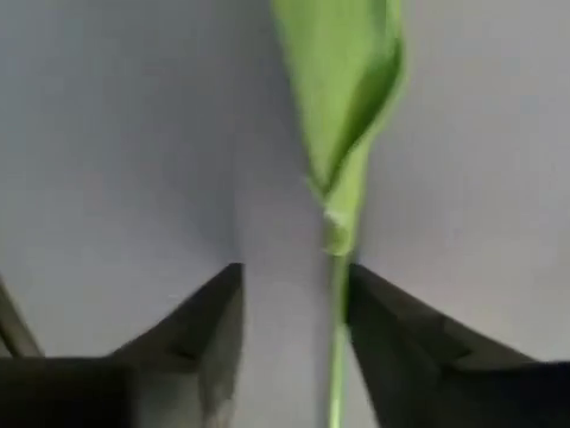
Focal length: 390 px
the point at (274, 25) camera range: 0.089 m
real distance the point at (260, 29) to the point at (160, 152): 0.043 m
measured depth of the point at (287, 259): 0.120 m
